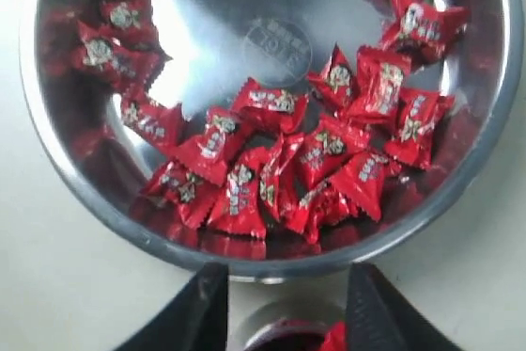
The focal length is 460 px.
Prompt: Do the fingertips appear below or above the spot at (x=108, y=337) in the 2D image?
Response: The fingertips appear above the spot at (x=108, y=337) in the 2D image.

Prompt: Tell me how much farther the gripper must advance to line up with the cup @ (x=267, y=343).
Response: Around 26 mm forward.

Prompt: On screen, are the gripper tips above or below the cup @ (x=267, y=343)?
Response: The gripper tips appear above the cup @ (x=267, y=343) in the 2D image.

